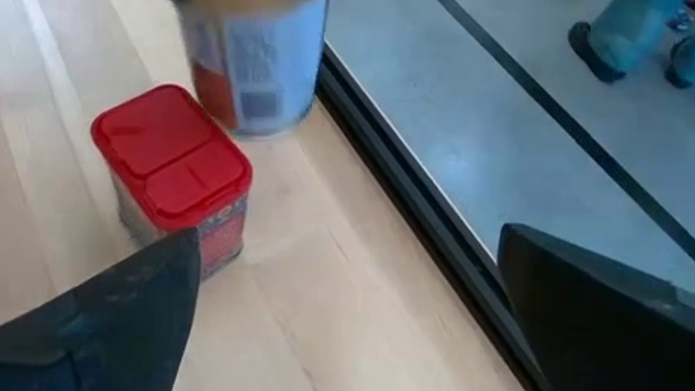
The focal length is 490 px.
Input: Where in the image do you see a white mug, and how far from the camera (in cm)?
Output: This photo doesn't show any white mug.
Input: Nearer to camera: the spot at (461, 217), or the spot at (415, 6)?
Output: The spot at (461, 217) is nearer the lens.
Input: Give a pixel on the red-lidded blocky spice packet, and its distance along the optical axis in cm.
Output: (171, 190), 19.2 centimeters
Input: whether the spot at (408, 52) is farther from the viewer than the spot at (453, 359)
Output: Yes
